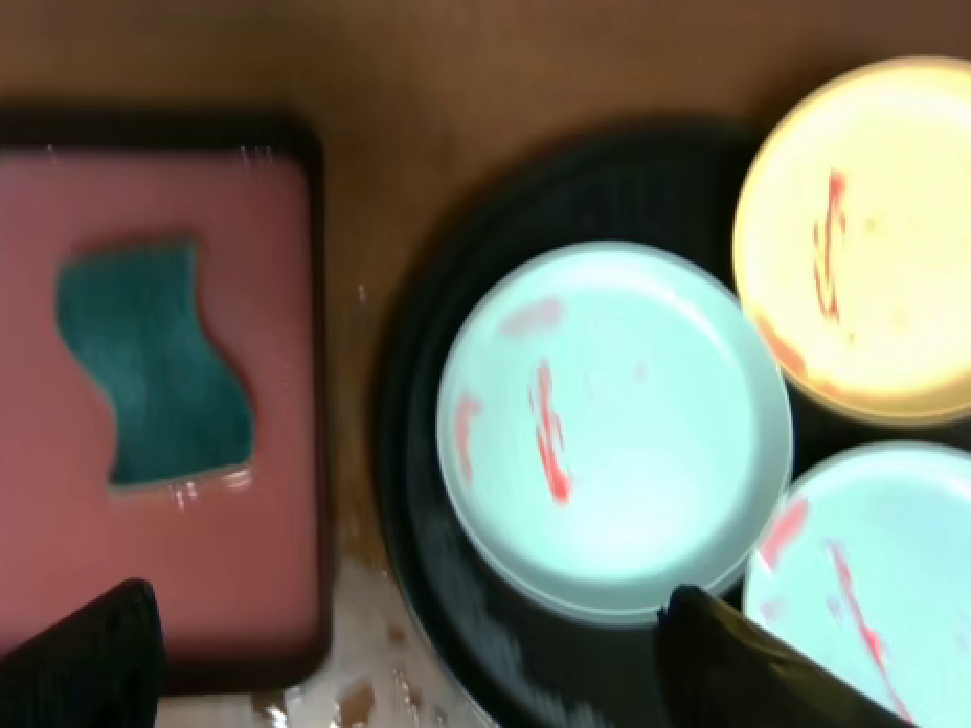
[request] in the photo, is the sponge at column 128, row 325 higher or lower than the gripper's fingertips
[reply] higher
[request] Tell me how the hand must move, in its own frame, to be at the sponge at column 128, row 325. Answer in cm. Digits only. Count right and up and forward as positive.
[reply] (-13.0, -4.3, 22.0)
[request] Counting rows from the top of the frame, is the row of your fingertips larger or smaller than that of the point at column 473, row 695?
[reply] smaller
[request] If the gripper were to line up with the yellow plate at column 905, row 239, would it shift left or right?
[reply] right
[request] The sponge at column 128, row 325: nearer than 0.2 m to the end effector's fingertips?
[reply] nope
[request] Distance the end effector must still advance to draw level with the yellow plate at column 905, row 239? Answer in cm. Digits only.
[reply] 29.2
